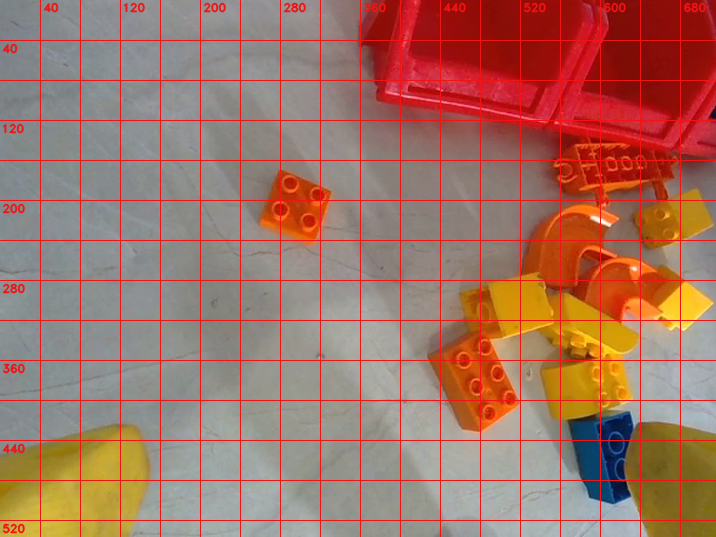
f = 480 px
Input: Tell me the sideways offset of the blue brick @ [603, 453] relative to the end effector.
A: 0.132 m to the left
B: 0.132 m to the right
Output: B
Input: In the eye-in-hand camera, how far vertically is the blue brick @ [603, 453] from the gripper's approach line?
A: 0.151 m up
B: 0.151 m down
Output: B
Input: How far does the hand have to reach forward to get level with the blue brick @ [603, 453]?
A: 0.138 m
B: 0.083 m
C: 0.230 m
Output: A
